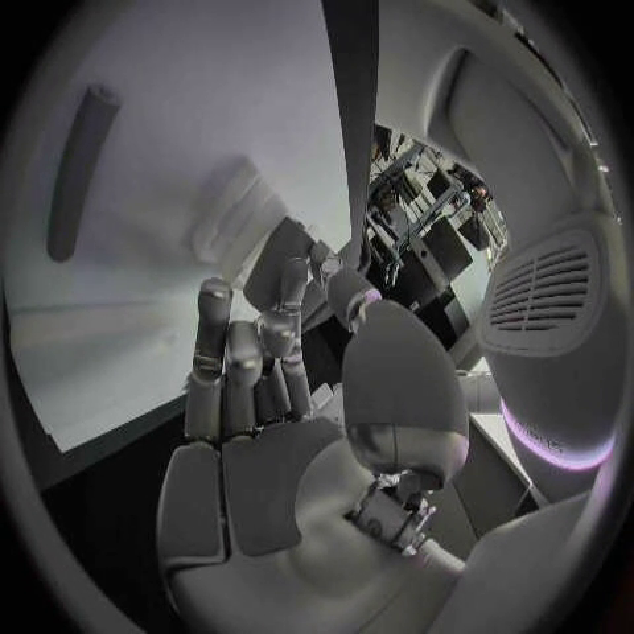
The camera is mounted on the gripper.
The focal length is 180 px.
Of point (309, 206) and point (420, 279), the one in front from the camera's view is point (309, 206).
Point (152, 308) lies at roughly 10 cm from the camera.
The distance separating point (420, 279) and point (248, 134) is roughly 124 cm.
In camera coordinates, point (248, 134) has a depth of 7 cm.
